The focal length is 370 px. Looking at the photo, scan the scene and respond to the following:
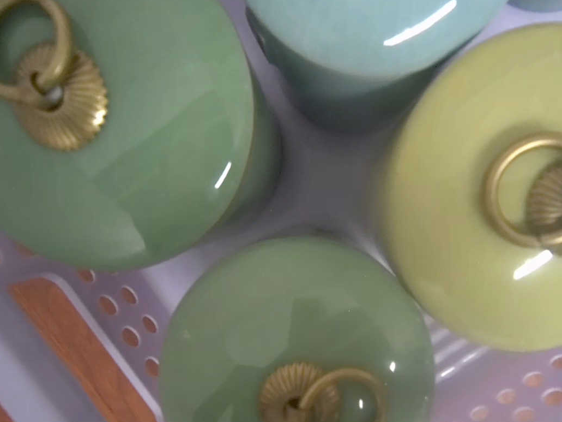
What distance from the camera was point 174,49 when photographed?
99 millimetres

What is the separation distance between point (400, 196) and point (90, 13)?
83mm

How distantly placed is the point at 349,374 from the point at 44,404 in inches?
3.66

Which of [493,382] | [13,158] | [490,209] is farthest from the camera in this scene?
[493,382]

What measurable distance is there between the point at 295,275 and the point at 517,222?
57 millimetres

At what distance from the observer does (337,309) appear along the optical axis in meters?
0.094

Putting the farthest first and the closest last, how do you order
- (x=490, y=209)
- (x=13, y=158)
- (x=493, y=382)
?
(x=493, y=382), (x=13, y=158), (x=490, y=209)

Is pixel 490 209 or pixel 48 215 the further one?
pixel 48 215

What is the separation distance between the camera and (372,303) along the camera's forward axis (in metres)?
0.094

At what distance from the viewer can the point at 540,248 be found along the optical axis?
7.9cm

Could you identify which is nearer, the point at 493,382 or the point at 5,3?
the point at 5,3

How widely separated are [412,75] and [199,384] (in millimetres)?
98

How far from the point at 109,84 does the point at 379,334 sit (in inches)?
3.43

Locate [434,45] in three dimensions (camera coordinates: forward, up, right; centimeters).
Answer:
(9.1, 3.8, 3.8)

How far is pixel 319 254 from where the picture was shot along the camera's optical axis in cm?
10.0

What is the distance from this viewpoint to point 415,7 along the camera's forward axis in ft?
0.291

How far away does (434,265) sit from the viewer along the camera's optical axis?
3.54 inches

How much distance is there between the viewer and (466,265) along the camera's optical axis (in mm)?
87

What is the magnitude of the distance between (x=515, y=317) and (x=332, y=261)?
5.1 centimetres

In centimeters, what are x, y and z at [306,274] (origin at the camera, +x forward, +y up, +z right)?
(9.8, -1.6, 0.7)

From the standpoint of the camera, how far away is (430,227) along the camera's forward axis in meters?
0.089

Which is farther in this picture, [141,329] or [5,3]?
[141,329]

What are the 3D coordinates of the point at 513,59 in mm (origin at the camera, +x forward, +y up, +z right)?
(87, 34, 57)
